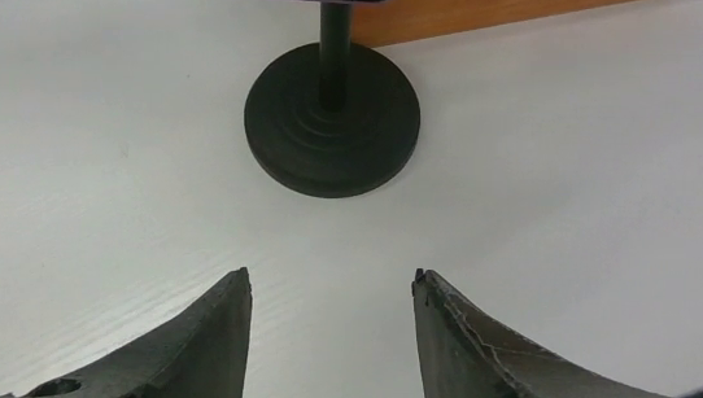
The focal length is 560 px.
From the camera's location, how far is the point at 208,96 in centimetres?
37.6

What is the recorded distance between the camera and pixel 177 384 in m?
0.078

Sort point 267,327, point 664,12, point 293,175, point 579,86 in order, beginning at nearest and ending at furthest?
1. point 267,327
2. point 293,175
3. point 579,86
4. point 664,12

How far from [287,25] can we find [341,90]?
0.103 metres

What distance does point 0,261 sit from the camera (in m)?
0.321

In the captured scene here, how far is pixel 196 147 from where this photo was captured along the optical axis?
0.358 metres

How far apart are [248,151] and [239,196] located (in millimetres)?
32

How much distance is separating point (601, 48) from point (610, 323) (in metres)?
0.199

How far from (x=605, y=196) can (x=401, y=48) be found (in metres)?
0.167

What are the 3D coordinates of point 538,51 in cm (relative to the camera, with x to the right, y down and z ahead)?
(13.1, -10.3, 39.9)

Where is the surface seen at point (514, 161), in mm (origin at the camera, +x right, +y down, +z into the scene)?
(103, -24, 358)

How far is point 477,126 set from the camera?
0.370m

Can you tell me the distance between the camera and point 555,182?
1.156 ft

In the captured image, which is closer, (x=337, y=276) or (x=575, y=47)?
(x=337, y=276)

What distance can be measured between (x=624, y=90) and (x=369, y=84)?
0.176m

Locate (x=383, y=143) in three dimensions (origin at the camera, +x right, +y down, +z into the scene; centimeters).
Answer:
(1.9, -3.4, 34.4)

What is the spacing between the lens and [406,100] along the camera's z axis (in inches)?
14.19

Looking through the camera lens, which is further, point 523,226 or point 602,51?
point 602,51

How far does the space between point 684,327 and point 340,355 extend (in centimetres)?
19.2

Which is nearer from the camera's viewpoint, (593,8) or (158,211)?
(158,211)

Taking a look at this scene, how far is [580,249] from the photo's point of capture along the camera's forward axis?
333 millimetres

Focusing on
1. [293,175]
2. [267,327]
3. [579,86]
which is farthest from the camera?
[579,86]

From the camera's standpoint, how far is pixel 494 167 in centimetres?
35.6
